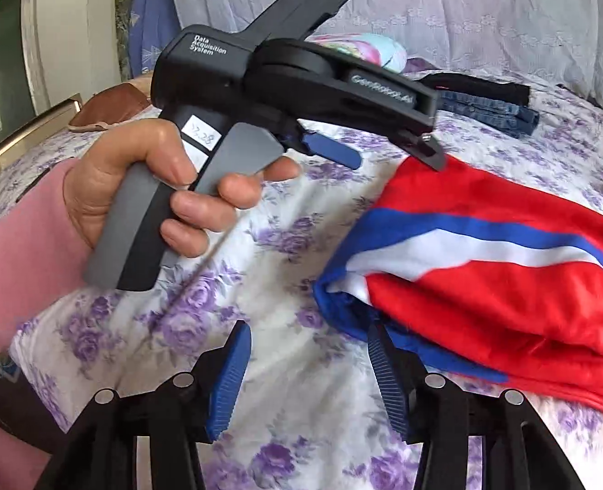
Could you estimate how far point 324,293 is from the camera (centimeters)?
13.7 centimeters
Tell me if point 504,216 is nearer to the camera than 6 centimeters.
no
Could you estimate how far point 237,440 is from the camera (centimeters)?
9.6 centimeters
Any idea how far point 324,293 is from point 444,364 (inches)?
2.7 inches
